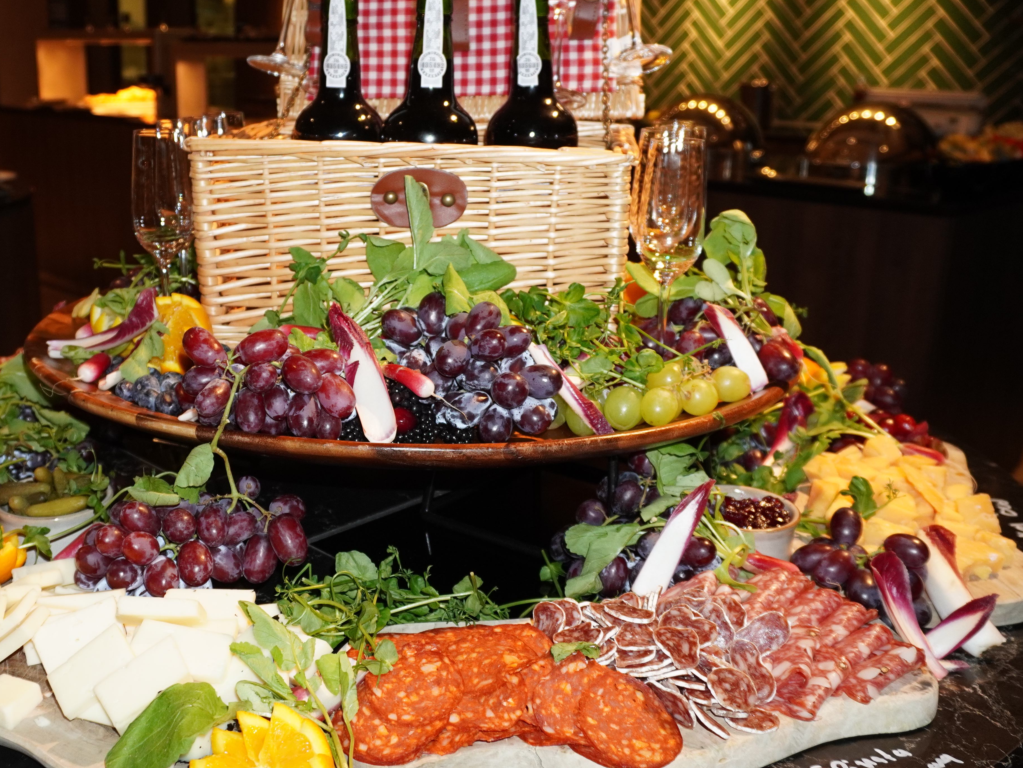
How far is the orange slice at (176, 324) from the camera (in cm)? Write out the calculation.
Edge pixels: (180, 293), (180, 373)
Physical size ≈ 6.3 cm
Size in the image = 373 - 293 = 80 px
Focal length ≈ 1120 px
Distance = focal length × physical size / size in the image = 1120 × 6.3 / 80 = 88.2 cm
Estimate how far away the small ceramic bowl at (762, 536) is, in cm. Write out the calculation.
Edge pixels: (718, 488), (799, 511)
Physical size ≈ 5.8 cm
Size in the image = √((799 - 718)² + (511 - 488)²) = 84 px
Distance = focal length × physical size / size in the image = 1120 × 5.8 / 84 = 77.3 cm
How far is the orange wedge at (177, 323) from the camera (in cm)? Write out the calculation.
Edge pixels: (179, 293), (179, 373)
Physical size ≈ 6.3 cm
Size in the image = 373 - 293 = 80 px
Distance = focal length × physical size / size in the image = 1120 × 6.3 / 80 = 88.2 cm
